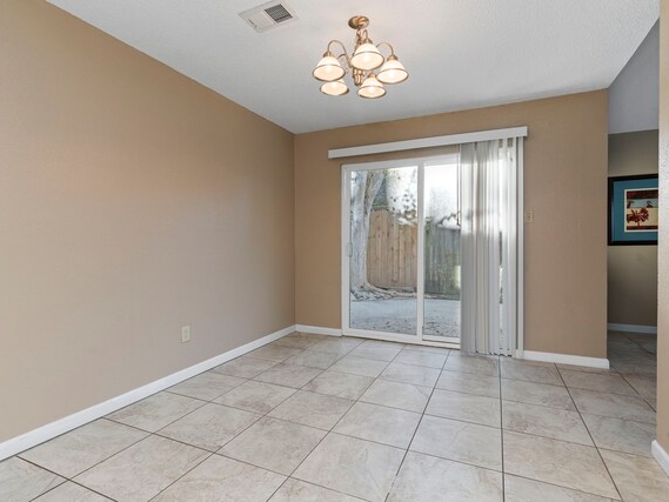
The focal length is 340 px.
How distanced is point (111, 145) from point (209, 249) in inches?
44.8

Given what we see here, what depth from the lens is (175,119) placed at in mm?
2754

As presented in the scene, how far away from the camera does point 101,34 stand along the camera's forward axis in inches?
87.9

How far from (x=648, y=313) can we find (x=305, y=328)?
4.32 m

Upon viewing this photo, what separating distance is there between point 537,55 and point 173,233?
3.11m

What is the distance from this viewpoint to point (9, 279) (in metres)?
1.81

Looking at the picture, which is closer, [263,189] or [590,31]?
[590,31]

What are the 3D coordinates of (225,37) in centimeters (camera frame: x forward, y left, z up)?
(231, 75, 146)

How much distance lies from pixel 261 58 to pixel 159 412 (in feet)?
8.71

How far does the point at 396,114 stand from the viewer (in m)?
3.72

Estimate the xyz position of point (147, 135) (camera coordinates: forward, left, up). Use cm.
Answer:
(253, 140, 86)

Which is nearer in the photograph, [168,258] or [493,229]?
[168,258]

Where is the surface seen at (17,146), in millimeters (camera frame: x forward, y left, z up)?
(1833, 1735, 571)

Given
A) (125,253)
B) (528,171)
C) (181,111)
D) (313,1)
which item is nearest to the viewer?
(313,1)

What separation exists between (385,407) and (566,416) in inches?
46.1

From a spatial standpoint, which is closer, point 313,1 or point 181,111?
point 313,1

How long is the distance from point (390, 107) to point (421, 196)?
3.31 feet

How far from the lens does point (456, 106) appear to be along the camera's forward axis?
3.50 m

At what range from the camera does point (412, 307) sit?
395cm

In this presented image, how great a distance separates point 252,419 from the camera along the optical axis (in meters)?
2.22

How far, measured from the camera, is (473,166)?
3.51 m

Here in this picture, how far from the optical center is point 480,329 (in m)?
3.51

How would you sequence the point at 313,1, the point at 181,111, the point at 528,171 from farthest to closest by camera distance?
the point at 528,171, the point at 181,111, the point at 313,1
